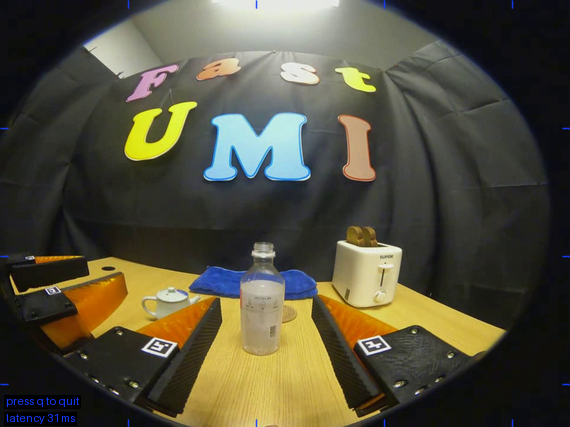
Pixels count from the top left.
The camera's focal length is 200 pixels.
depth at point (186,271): 22.6 in
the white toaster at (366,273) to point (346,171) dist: 16.1 in
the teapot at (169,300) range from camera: 9.5 in
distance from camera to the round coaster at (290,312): 14.5 in
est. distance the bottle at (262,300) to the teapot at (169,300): 7.1 in
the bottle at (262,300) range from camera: 7.9 in
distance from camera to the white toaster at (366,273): 14.4 in
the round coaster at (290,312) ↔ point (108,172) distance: 34.3 in
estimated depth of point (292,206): 23.6 in
